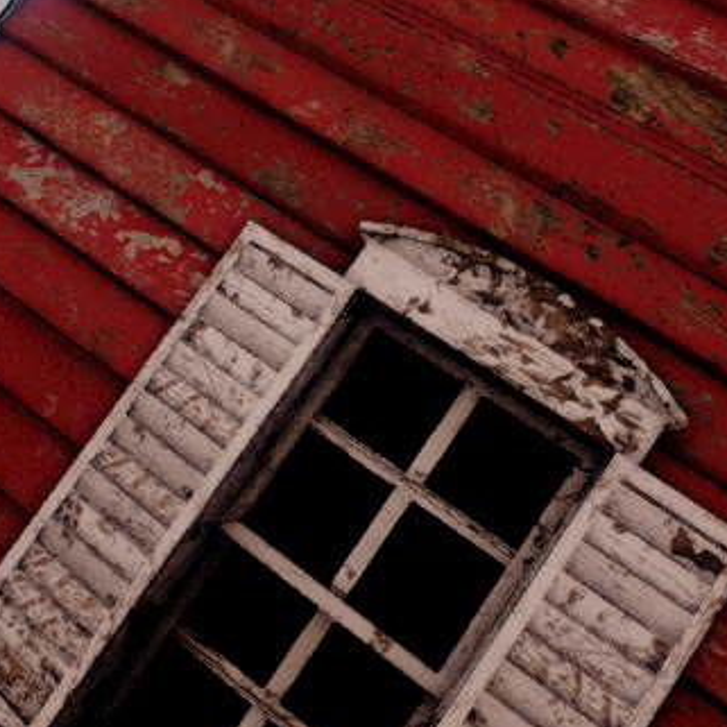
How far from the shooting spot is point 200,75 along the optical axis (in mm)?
2204

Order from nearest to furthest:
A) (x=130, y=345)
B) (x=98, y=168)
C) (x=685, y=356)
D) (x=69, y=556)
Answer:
1. (x=685, y=356)
2. (x=69, y=556)
3. (x=130, y=345)
4. (x=98, y=168)

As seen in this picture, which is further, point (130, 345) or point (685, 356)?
point (130, 345)

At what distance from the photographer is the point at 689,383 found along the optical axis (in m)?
1.69

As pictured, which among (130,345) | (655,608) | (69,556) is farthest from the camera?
(130,345)

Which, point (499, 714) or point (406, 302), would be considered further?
point (406, 302)

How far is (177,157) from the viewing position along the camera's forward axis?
2156 millimetres

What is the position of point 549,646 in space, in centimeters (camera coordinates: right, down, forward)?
(42, 63, 157)

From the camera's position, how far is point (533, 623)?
5.22 ft

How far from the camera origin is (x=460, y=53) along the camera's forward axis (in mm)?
2007

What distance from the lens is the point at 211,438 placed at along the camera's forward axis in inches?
73.4

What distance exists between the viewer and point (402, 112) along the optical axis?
2.03 meters

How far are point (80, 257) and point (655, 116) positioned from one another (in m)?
1.64

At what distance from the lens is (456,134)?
198cm

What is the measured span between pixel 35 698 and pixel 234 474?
2.36 ft

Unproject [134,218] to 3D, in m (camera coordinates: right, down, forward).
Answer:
(-0.64, -0.41, 2.14)

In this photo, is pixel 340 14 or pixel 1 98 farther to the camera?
pixel 1 98

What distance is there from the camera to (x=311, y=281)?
1.90 metres

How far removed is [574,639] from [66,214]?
179cm

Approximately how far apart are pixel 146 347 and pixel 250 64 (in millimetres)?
876

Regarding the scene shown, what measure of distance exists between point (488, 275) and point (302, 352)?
506mm

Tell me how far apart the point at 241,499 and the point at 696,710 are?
46.7 inches

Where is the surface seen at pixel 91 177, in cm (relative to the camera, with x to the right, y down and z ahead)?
(-79, -54, 221)
